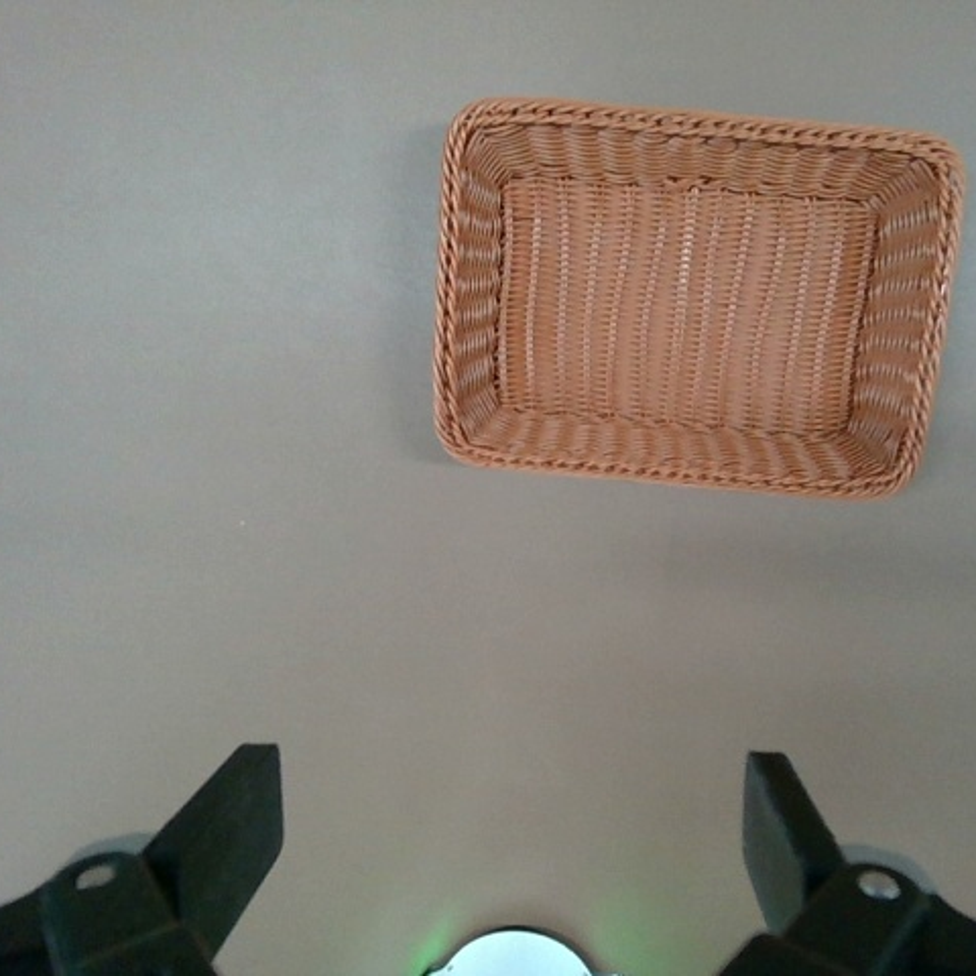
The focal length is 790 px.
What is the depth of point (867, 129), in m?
0.505
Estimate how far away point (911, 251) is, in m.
0.546
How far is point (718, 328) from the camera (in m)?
0.595
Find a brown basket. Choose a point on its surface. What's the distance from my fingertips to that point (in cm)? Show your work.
Where the fingertips would meet: at (514, 794), depth ≈ 16.4 cm
Brown basket: at (690, 295), depth ≈ 59.0 cm
Ahead = object depth - fingertip depth = 59.0 - 16.4 = 42.6 cm
Right of the fingertips ≈ 10.5 cm
Down from the fingertips ≈ -21.3 cm
Straight-line distance = √(ahead² + right² + down²) = √(42.6² + 10.5² + (-21.3)²) = 48.8 cm
